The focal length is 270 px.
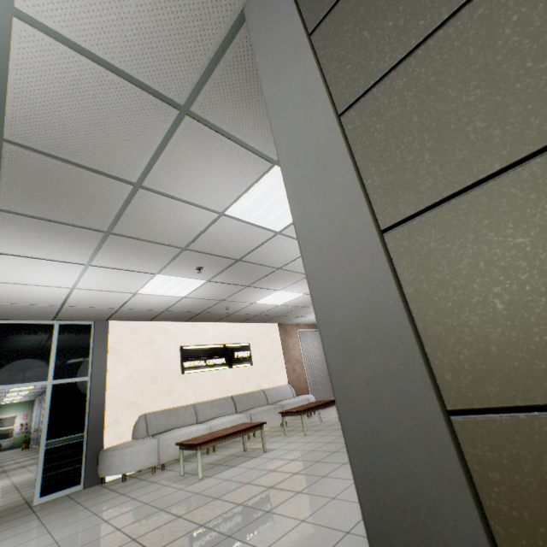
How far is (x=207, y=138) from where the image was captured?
7.80 ft

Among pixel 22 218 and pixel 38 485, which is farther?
pixel 38 485

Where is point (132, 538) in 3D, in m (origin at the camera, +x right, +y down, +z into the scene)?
(-1.48, 2.79, 2.88)

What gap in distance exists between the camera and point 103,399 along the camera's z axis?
5.96 meters

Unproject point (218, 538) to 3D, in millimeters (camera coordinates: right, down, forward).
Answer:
(-513, 2469, 2545)

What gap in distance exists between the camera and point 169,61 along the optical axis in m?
1.80

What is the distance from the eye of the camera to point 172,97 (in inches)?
79.0

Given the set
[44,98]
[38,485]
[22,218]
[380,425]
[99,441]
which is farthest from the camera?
[99,441]

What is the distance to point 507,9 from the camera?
0.68m

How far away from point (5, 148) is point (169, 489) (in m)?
4.84

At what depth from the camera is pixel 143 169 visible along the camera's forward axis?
2.57 metres

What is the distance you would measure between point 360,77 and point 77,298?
19.1 feet

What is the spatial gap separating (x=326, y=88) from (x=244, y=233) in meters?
2.99

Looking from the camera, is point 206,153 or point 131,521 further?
point 131,521

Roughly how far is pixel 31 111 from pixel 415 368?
9.12ft

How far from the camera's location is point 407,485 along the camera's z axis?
667 millimetres

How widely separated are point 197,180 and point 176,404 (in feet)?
20.3

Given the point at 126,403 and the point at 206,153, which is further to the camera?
the point at 126,403

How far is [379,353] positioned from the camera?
760mm

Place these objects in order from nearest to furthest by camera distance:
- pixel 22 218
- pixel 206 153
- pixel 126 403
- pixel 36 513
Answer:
1. pixel 206 153
2. pixel 22 218
3. pixel 36 513
4. pixel 126 403

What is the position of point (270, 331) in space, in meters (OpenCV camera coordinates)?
(-0.11, 2.15, 10.19)

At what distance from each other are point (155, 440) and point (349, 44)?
680 cm

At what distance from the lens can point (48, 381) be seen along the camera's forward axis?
5.51 meters
